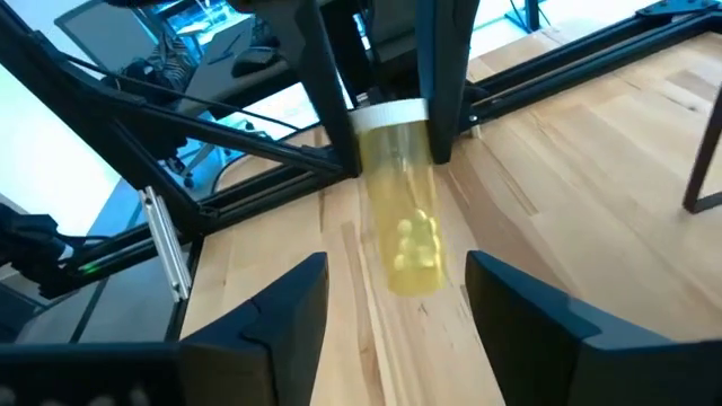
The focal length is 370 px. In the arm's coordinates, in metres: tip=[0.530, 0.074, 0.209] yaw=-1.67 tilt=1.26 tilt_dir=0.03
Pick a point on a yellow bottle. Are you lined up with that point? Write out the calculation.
Yellow bottle: pixel (389, 123)
Spot straight below the gripper: (410, 278)
Gap right in the picture: about 0.007 m (measured parallel to the ground, though from here the point appears left of the landing spot)
Gap up in the picture: about 0.036 m
Picture right, in the arm's axes = (cos(yaw), sin(yaw)) = (cos(-1.67), sin(-1.67)) = (-0.099, -0.995)
Picture up, in the arm's axes = (-sin(yaw), cos(yaw)) = (0.995, -0.099)
Move = gap right * picture right + gap up * picture up = 0.007 * (-0.099, -0.995) + 0.036 * (0.995, -0.099) = (0.035, -0.011) m
Goal = tip + move = (0.530, 0.074) + (0.035, -0.011) = (0.565, 0.063) m
Length of the move = sqrt(0.035^2 + (-0.011)^2) = 0.037 m
Lined up (within 0.02 m)? 0.037 >= 0.02, so no
